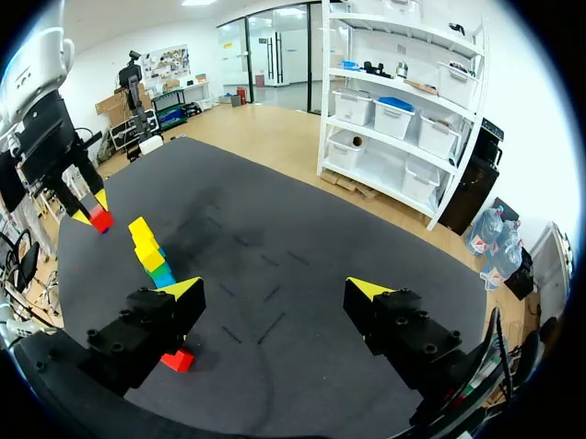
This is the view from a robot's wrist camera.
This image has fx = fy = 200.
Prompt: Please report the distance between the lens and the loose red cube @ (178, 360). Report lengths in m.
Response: ~0.165 m

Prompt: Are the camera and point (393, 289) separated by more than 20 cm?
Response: yes

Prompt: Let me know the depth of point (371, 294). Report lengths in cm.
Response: ~8.3 cm

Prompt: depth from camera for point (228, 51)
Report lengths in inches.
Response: ~109.5 in

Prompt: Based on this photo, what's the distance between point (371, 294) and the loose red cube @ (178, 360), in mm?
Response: ~243 mm

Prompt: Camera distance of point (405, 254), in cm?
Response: ~32.4 cm

